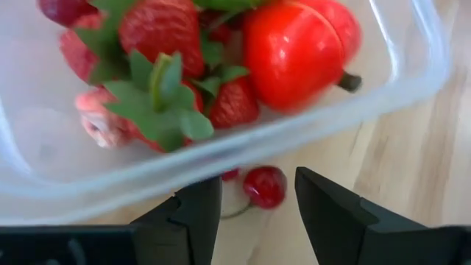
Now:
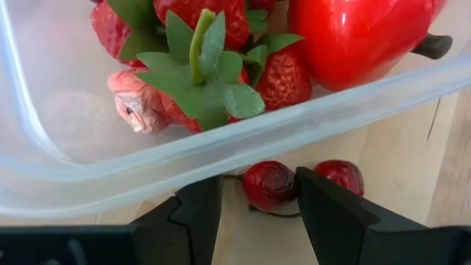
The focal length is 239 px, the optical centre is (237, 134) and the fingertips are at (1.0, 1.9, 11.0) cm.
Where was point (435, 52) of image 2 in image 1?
[351, 88]
